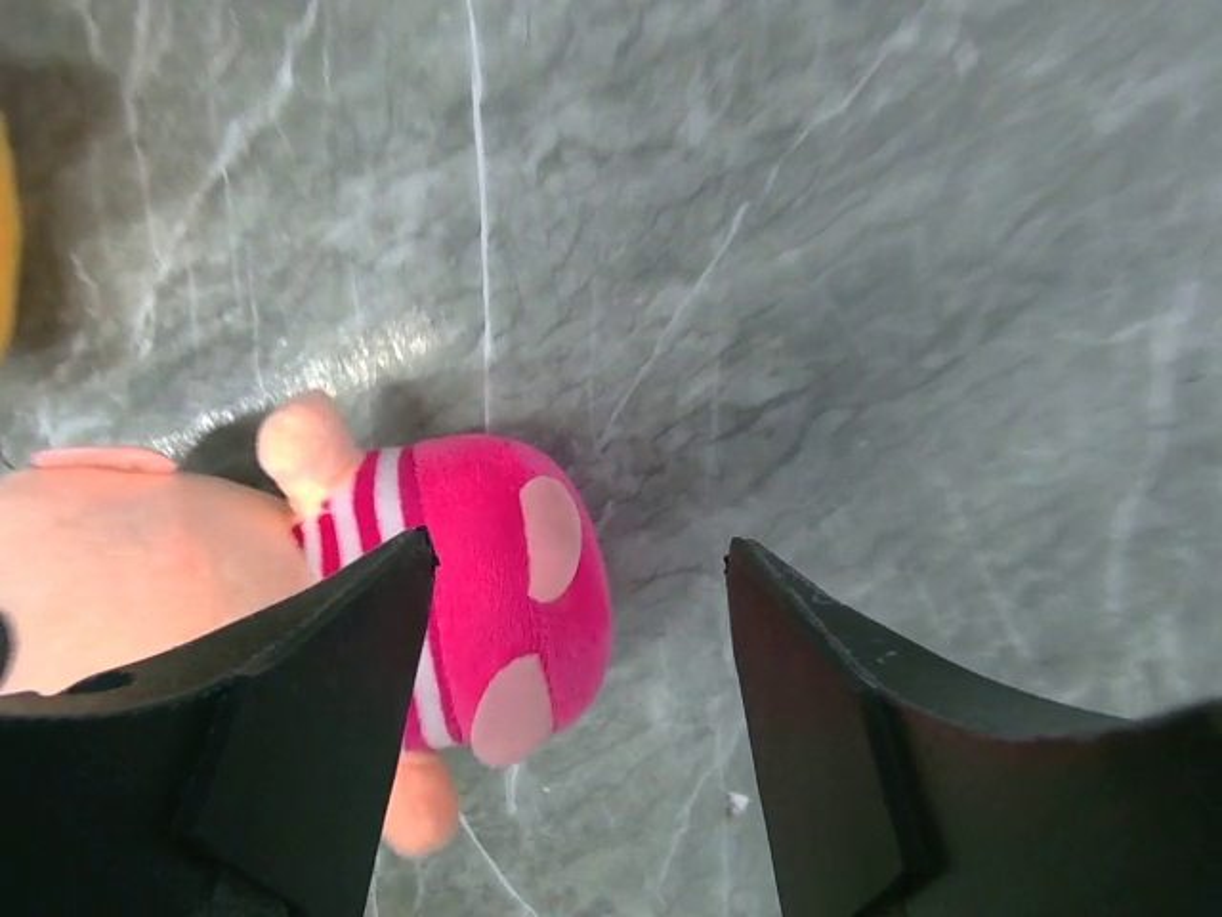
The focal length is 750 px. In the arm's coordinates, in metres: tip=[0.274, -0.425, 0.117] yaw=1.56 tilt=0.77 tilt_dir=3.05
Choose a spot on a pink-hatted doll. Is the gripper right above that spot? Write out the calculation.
Pink-hatted doll: pixel (516, 654)
Spot straight below the gripper: (573, 508)
Gap right in the picture: about -0.015 m
Gap up in the picture: about -0.035 m
Picture right, in the arm's axes = (cos(yaw), sin(yaw)) = (cos(1.56), sin(1.56)) = (0.011, 1.000)
Picture up, in the arm's axes = (-sin(yaw), cos(yaw)) = (-1.000, 0.011)
Move = gap right * picture right + gap up * picture up = -0.015 * (0.011, 1.000) + (-0.035) * (-1.000, 0.011) = (0.035, -0.015) m
Goal = tip + move = (0.274, -0.425) + (0.035, -0.015) = (0.309, -0.440) m
Length of the move = sqrt(0.035^2 + (-0.015)^2) = 0.038 m
Lined up (within 0.02 m)? 0.038 >= 0.02, so no
